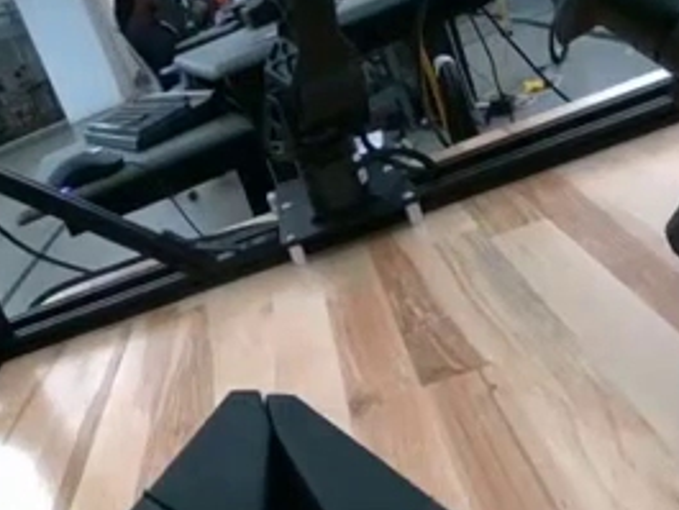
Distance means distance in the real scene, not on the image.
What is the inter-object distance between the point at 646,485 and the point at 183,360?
362mm

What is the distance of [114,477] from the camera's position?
499 mm

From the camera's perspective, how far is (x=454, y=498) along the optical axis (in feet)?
1.281

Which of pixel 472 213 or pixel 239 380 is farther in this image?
pixel 472 213

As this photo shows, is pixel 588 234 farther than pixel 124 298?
No

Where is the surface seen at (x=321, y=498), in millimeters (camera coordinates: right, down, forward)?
(-2, 22, 77)

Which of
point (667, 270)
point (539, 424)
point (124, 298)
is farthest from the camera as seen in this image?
point (124, 298)

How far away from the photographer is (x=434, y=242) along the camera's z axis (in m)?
0.688

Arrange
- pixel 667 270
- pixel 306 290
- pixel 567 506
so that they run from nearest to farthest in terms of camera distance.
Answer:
1. pixel 567 506
2. pixel 667 270
3. pixel 306 290

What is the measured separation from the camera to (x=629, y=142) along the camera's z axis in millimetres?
752

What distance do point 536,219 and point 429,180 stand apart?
143 mm

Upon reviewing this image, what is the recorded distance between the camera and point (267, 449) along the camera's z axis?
8.7cm

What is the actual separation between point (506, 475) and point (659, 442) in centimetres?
6.5

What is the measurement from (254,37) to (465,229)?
65.1 cm

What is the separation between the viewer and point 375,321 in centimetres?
58.9

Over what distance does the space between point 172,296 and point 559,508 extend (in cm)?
47.1

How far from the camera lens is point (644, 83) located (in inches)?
32.59

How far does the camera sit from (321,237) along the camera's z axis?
0.745m

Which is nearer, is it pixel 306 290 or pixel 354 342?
pixel 354 342

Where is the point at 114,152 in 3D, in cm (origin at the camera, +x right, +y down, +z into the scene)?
(-32.5, -14.7, 117.9)

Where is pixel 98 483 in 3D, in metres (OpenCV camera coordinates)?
(-0.149, 0.142, 0.498)

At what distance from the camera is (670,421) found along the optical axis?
0.400 metres

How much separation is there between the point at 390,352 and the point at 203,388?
0.134m
